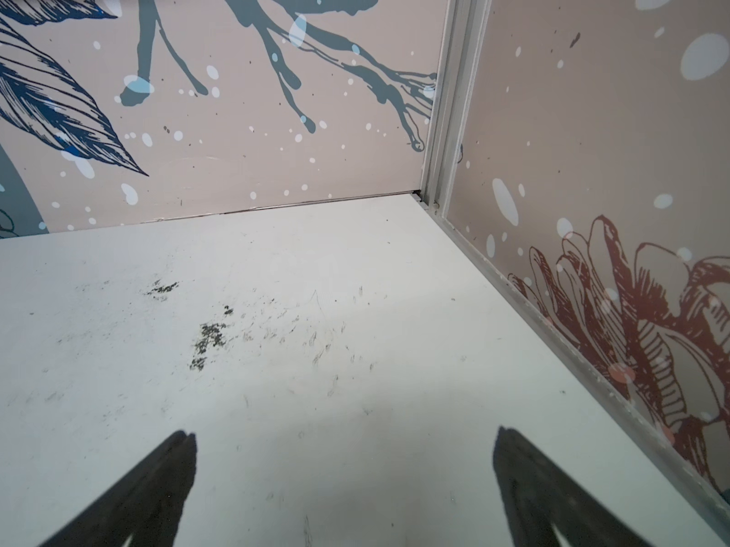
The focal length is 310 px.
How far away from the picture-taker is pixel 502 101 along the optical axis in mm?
370

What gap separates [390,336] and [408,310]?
0.037m

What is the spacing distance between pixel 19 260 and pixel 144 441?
0.300 metres

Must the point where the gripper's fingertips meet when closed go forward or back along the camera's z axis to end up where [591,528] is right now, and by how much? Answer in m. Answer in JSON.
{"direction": "back", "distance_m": 0.031}

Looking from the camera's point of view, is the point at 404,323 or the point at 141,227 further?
the point at 141,227

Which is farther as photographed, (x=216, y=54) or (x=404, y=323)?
(x=216, y=54)

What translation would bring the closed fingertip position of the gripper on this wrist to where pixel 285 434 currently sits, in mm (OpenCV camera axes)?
(-47, 52, 110)

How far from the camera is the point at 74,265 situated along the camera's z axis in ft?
1.049

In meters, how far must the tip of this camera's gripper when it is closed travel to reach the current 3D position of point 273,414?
0.139

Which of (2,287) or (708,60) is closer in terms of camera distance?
(708,60)

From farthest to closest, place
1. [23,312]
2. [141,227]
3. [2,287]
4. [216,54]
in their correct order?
[141,227] → [216,54] → [2,287] → [23,312]

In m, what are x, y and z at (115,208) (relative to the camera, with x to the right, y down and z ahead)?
(-0.349, -0.086, 0.407)

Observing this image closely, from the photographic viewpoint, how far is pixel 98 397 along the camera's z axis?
213mm

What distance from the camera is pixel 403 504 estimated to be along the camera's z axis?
0.595ft

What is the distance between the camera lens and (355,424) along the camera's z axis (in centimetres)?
21.3

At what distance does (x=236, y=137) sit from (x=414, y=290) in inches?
12.24

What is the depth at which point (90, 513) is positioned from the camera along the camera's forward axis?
6.0cm

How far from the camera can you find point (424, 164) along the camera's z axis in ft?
1.661

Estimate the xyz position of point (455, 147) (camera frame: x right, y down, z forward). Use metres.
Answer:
(0.134, -0.177, 0.466)

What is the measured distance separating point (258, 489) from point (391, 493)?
79mm

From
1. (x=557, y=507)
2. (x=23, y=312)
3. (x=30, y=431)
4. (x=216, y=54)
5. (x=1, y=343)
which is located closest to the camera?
(x=557, y=507)

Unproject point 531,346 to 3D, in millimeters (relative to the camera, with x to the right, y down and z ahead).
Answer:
(142, 59, 274)

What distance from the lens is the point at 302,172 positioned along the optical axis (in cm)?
46.3

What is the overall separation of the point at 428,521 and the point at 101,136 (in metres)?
0.504

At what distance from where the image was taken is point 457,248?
38.1 centimetres

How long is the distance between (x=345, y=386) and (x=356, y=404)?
0.016m

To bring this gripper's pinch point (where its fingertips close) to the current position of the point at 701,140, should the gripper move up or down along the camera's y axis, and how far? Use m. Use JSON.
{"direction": "up", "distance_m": 0.130}
